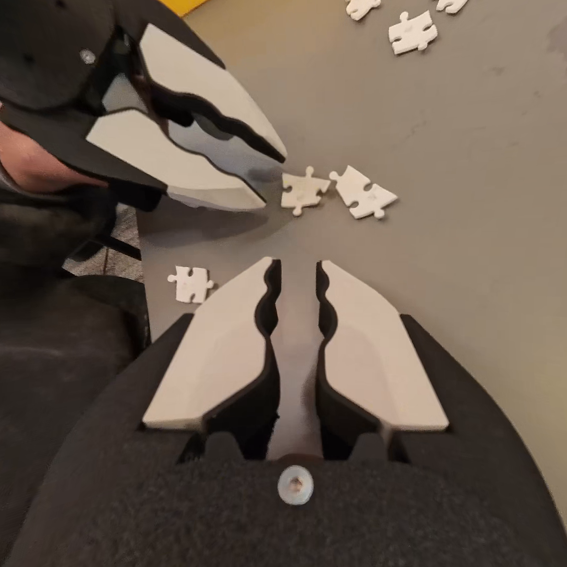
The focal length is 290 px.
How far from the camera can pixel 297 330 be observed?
0.536 feet

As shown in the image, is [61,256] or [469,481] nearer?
[469,481]

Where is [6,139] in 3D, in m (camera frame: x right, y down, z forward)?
(-0.166, -0.086, 0.185)

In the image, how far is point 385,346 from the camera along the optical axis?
0.262ft

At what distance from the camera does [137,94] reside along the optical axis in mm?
172

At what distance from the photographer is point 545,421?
4.11 inches

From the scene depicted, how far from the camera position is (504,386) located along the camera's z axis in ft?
0.372

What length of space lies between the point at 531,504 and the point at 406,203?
142 millimetres

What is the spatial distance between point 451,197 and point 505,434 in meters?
0.127

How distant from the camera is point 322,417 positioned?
2.94 inches

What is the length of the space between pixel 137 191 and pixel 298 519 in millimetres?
191

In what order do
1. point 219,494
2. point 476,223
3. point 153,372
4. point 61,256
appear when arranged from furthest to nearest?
point 61,256 > point 476,223 > point 153,372 > point 219,494

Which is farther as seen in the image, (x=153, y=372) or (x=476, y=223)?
(x=476, y=223)

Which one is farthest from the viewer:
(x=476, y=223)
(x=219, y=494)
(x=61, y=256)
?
(x=61, y=256)

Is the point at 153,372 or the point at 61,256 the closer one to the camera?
the point at 153,372

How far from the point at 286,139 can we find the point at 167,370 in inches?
7.70

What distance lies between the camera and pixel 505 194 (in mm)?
137

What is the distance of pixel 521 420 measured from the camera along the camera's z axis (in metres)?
0.108

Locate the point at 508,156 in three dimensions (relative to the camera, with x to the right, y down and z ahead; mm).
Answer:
(117, -65, 142)

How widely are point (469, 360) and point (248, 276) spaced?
103 millimetres

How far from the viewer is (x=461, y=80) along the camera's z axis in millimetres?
168

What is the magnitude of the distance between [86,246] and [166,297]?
4.718ft

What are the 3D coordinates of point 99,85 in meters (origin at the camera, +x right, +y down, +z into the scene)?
(-0.092, -0.100, 0.153)
